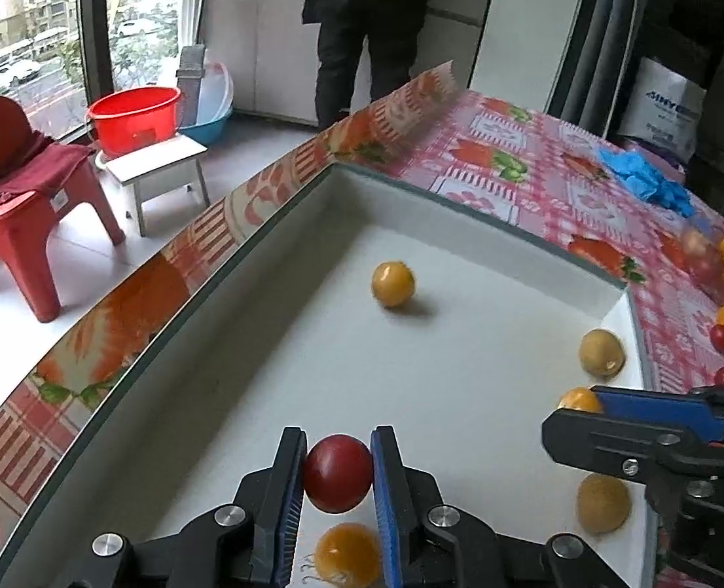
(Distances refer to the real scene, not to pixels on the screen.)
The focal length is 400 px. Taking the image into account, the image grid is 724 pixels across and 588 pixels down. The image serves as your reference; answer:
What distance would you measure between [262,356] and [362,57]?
4.550ft

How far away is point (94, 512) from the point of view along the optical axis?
112mm

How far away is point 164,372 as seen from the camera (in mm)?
145

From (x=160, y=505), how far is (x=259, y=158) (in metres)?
1.505

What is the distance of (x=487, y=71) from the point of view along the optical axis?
3.801ft

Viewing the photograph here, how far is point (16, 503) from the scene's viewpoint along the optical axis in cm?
10.0

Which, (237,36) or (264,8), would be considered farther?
(237,36)

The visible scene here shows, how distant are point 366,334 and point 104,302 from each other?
124 mm

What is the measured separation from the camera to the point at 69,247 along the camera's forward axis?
1.016 m

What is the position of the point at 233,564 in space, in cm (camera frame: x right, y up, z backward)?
(-2.5, -5.4, -6.5)

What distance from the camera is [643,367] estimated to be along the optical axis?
176mm

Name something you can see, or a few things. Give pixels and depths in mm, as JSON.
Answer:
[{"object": "red cherry tomato", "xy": [338, 473], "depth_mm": 103}, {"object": "white tray", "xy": [467, 215], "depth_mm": 244}, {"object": "red chair", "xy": [23, 239], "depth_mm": 687}, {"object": "orange fruit", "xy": [348, 555], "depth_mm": 105}, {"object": "red basin", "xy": [133, 116], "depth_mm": 1076}]

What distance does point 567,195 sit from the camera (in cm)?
38.4

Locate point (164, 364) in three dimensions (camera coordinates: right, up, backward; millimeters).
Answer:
(-78, -27, -144)

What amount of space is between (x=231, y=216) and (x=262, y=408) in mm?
110

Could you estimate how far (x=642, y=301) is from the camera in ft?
0.906

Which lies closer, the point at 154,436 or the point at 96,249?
the point at 154,436

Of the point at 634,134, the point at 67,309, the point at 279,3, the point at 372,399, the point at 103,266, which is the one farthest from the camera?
the point at 279,3
